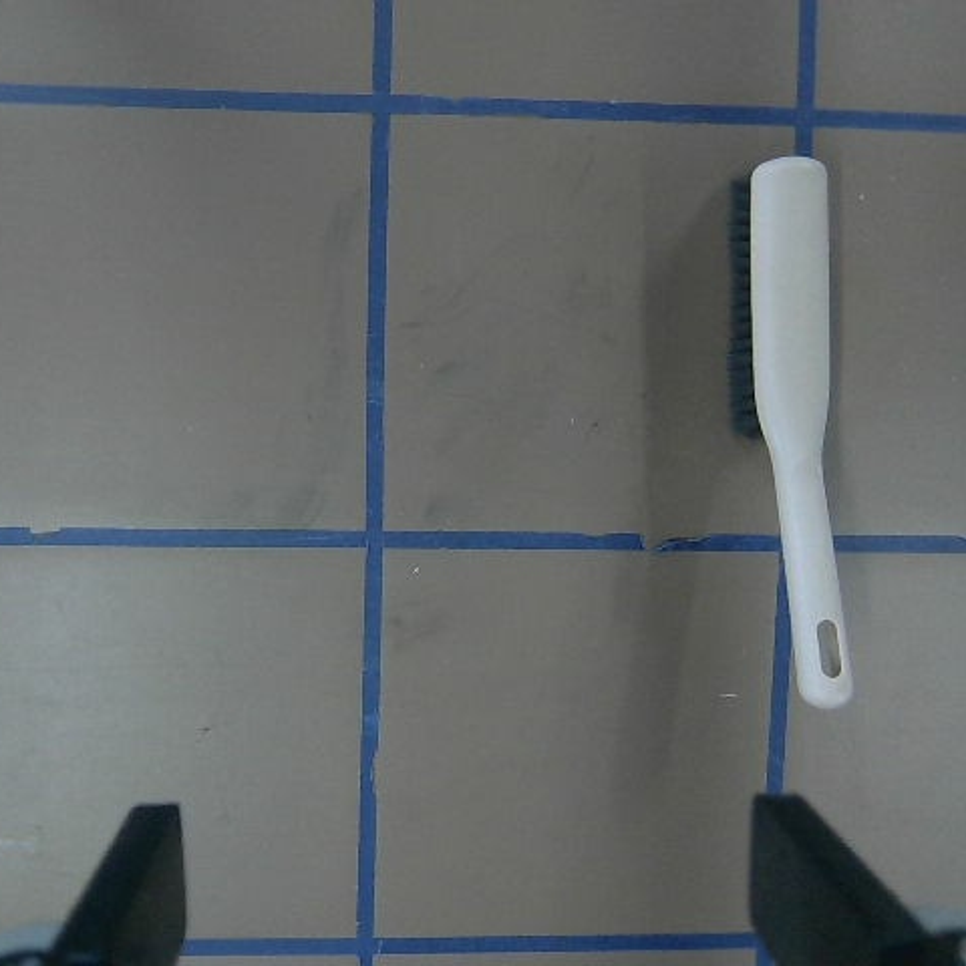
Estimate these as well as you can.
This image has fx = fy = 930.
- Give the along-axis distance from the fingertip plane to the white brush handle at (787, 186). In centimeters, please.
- Approximately 34.1 centimeters.
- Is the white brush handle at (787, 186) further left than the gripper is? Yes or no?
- No.
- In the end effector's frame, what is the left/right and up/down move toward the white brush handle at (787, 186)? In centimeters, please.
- 19.3 centimeters to the right, 18.2 centimeters up.
